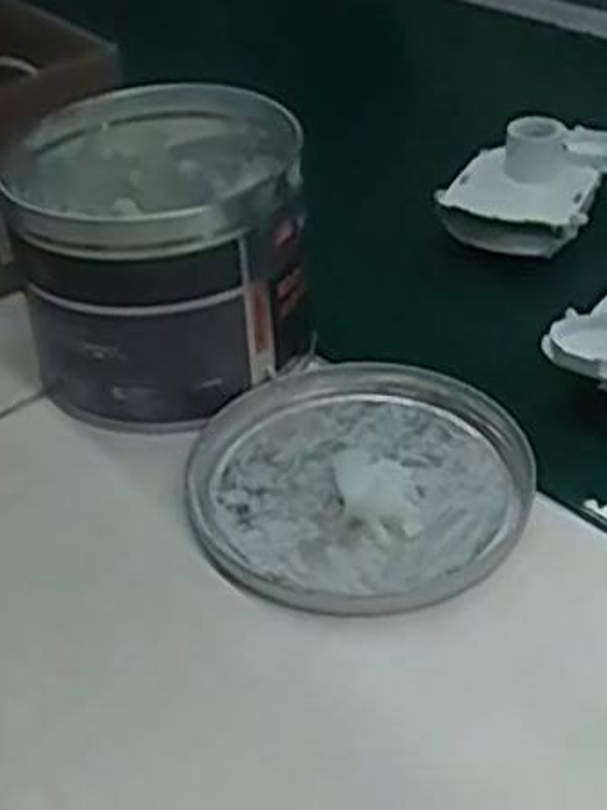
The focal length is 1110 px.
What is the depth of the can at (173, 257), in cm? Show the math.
Edges: (159, 83), (156, 430)
Real span: about 15.8 cm
Apparent span = sqrt((159 - 156)^2 + (430 - 83)^2) = 347 px
Depth = focal length * real span / apparent span = 1110 * 15.8 / 347 = 50.5 cm
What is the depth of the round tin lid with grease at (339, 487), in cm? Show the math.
Edges: (185, 487), (537, 487)
Real span: about 13.9 cm
Apparent span = 537 - 185 = 352 px
Depth = focal length * real span / apparent span = 1110 * 13.9 / 352 = 43.8 cm
